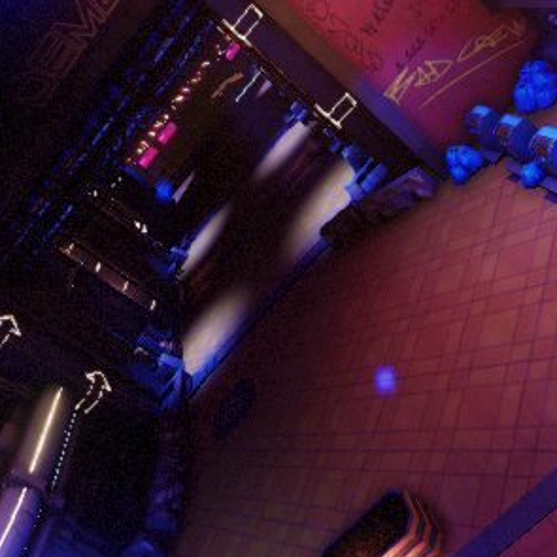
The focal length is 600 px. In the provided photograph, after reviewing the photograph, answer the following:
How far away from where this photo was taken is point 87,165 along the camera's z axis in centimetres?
2285

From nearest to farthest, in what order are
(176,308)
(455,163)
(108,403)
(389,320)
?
(389,320), (455,163), (108,403), (176,308)

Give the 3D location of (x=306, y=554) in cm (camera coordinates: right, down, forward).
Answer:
(57, 573, 1269)

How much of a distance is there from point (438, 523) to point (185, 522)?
364 inches

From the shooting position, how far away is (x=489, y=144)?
16002mm

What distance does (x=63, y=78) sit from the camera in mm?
17011

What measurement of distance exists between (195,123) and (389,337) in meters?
57.2

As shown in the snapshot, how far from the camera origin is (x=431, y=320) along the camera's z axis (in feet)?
46.5

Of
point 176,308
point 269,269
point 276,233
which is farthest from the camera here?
point 176,308

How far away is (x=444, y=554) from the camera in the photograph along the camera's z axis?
10.1 meters

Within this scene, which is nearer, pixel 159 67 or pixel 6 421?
pixel 6 421

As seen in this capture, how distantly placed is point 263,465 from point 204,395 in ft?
20.9

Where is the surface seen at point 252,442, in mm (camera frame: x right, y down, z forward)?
(-780, 4659, 17244)

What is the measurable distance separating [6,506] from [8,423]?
389 cm

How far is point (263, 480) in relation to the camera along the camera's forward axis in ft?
51.3

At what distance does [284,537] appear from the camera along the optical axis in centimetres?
1360

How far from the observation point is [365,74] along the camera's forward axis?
53.4 feet

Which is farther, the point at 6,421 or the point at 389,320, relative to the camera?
the point at 6,421

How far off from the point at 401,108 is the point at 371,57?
1638mm

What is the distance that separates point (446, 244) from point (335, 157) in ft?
39.3

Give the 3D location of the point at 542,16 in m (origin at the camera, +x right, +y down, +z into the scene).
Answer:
(6.37, -6.36, 14.76)

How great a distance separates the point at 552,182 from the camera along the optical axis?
13.6 m
